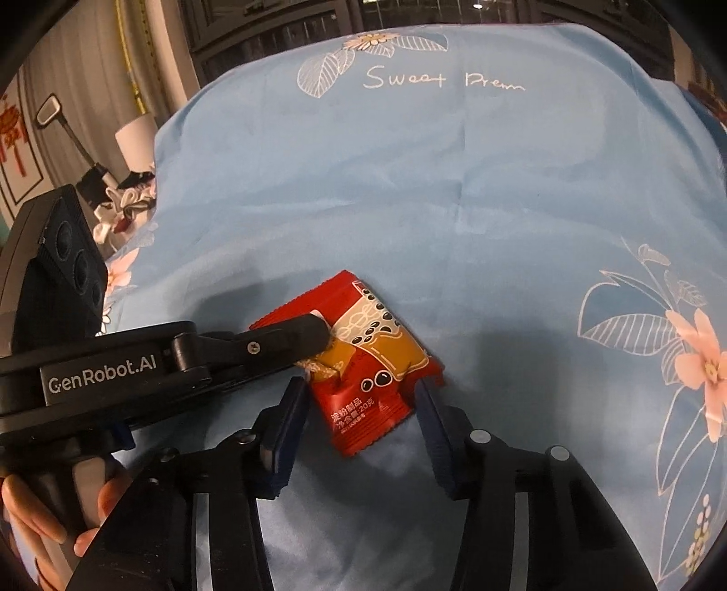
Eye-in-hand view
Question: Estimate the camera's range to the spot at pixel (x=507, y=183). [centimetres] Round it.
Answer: 21 centimetres

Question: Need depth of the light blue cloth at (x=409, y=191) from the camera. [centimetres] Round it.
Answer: 23 centimetres

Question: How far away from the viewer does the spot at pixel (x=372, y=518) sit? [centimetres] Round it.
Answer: 8 centimetres

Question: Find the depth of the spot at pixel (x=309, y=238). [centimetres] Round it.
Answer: 21 centimetres

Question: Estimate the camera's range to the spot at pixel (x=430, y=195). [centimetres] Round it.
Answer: 22 centimetres

